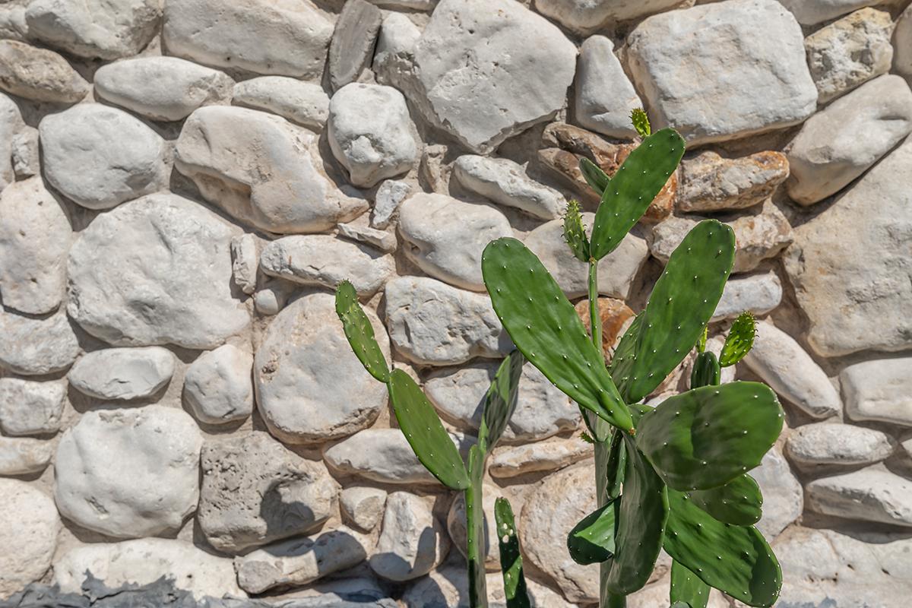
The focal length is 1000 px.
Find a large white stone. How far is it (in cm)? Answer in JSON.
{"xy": [261, 169], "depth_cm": 162.3}
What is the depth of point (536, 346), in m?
1.18
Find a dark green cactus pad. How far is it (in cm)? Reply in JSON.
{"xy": [549, 329], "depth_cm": 118.1}
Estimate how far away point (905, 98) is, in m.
1.59
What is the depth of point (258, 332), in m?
1.67
